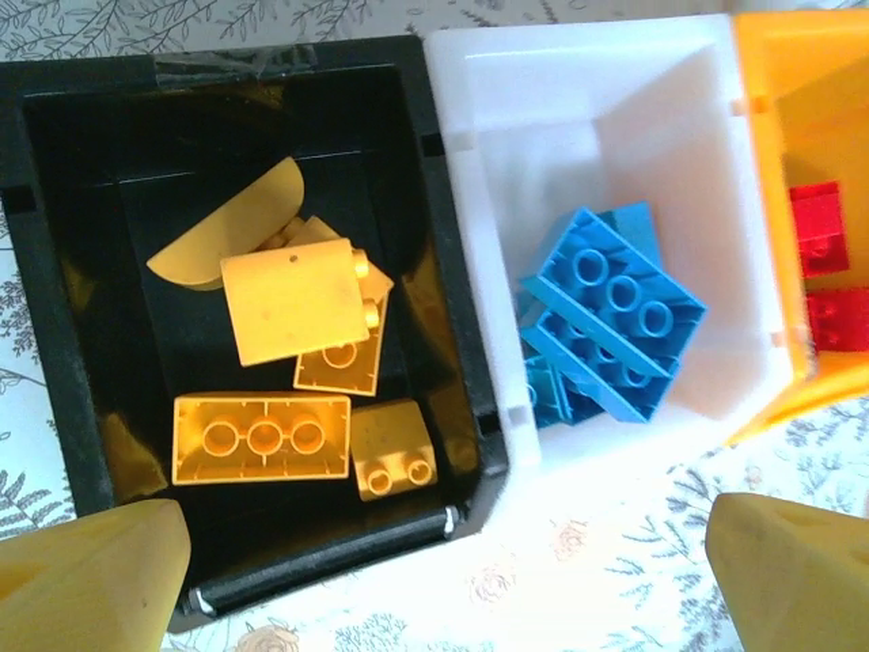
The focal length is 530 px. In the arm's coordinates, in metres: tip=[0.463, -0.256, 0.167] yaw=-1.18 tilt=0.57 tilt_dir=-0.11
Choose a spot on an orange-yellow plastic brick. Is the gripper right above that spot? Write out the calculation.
Orange-yellow plastic brick: at (234, 438)
Spot straight below the gripper: (356, 427)
Gap right in the image ≈ -0.046 m
Gap up in the image ≈ -0.002 m
Image right, in the arm's axes = (cos(yaw), sin(yaw)) = (cos(-1.18), sin(-1.18)) = (0.381, -0.925)
Image up, in the arm's axes = (-sin(yaw), cos(yaw)) = (0.925, 0.381)
Move = gap right × image right + gap up × image up = -0.046 × (0.381, -0.925) + (-0.002) × (0.925, 0.381) = (-0.019, 0.042) m
Goal = tip + move = (0.463, -0.256) + (-0.019, 0.042) = (0.444, -0.214) m
Distance to move = √((-0.019)² + 0.042²) = 0.046 m
Lined up (within 0.02 m)? 0.046 ≥ 0.02, so no
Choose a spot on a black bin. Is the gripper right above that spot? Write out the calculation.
Black bin: at (122, 150)
Spot straight below the gripper: (356, 427)
Gap right in the image ≈ -0.083 m
Gap up in the image ≈ 0.103 m
Image right, in the arm's axes = (cos(yaw), sin(yaw)) = (cos(-1.18), sin(-1.18)) = (0.381, -0.925)
Image up, in the arm's axes = (-sin(yaw), cos(yaw)) = (0.925, 0.381)
Move = gap right × image right + gap up × image up = -0.083 × (0.381, -0.925) + 0.103 × (0.925, 0.381) = (0.064, 0.116) m
Goal = tip + move = (0.463, -0.256) + (0.064, 0.116) = (0.527, -0.140) m
Distance to move = √(0.064² + 0.116²) = 0.132 m
Lined up (within 0.02 m)? 0.132 ≥ 0.02, so no
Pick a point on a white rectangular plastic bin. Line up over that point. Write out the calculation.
White rectangular plastic bin: at (599, 116)
Spot straight below the gripper: (356, 427)
Gap right in the image ≈ 0.122 m
Gap up in the image ≈ 0.144 m
Image right, in the arm's axes = (cos(yaw), sin(yaw)) = (cos(-1.18), sin(-1.18)) = (0.381, -0.925)
Image up, in the arm's axes = (-sin(yaw), cos(yaw)) = (0.925, 0.381)
Move = gap right × image right + gap up × image up = 0.122 × (0.381, -0.925) + 0.144 × (0.925, 0.381) = (0.180, -0.058) m
Goal = tip + move = (0.463, -0.256) + (0.180, -0.058) = (0.643, -0.314) m
Distance to move = √(0.180² + (-0.058)²) = 0.189 m
Lined up already (within 0.02 m)? 0.189 ≥ 0.02, so no
